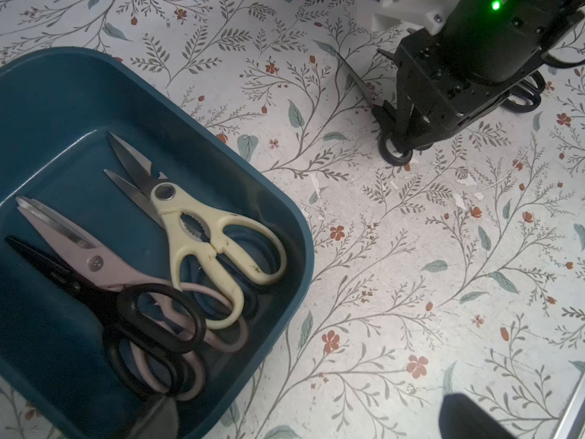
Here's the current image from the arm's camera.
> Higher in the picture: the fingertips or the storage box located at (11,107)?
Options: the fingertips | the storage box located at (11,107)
the storage box located at (11,107)
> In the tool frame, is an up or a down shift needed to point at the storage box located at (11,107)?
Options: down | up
up
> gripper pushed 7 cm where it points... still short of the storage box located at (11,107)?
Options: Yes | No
Yes
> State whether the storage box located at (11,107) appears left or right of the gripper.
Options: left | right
left
